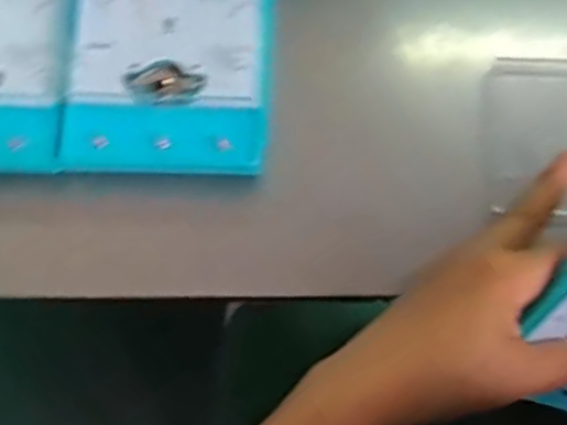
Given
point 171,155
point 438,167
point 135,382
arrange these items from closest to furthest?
point 171,155, point 438,167, point 135,382

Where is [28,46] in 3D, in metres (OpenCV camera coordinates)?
(-0.130, -0.084, 0.390)

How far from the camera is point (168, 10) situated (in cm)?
39.2

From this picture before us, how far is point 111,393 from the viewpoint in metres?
1.03

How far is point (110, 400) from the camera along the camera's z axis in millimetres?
1034

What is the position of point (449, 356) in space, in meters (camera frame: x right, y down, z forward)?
(0.070, 0.060, 0.324)

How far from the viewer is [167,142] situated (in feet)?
1.24

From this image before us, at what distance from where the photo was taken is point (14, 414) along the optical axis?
3.522ft

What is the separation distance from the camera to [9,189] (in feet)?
1.33

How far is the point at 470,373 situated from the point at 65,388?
0.83 meters

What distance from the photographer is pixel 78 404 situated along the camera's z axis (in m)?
1.06

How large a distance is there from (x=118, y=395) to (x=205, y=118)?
73.0cm

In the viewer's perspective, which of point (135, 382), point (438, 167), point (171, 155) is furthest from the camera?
point (135, 382)

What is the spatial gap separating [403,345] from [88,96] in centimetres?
19.5

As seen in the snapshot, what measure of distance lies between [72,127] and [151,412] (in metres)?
0.71

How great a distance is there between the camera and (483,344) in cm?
32.7

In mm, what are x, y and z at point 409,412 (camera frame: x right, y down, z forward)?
(52, 83, 321)

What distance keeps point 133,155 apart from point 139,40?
60 mm

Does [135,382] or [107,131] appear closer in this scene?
[107,131]

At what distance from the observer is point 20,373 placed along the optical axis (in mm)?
1050

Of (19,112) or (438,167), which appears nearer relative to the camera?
(19,112)

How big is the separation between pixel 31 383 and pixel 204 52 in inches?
31.35
